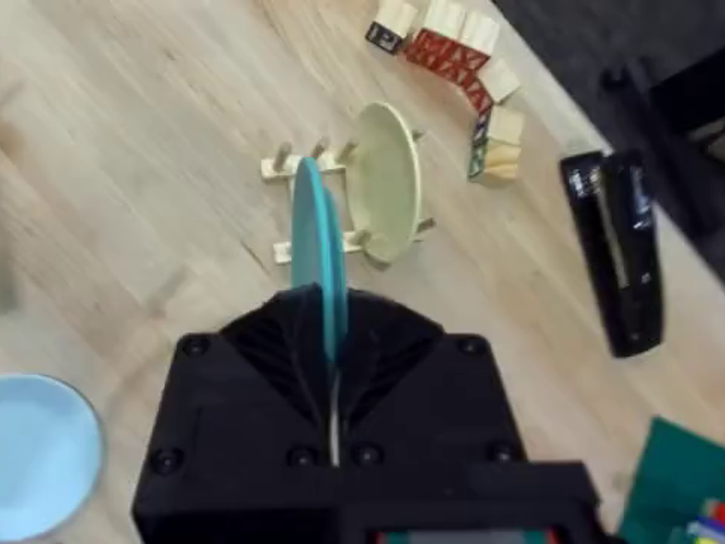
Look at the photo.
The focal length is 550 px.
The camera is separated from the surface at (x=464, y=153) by four hundred ninety-one millimetres.
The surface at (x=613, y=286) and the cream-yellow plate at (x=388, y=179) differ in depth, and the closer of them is the cream-yellow plate at (x=388, y=179).
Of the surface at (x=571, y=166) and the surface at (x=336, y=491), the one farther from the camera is the surface at (x=571, y=166).
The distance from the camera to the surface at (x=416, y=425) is one hundred twenty-five millimetres.
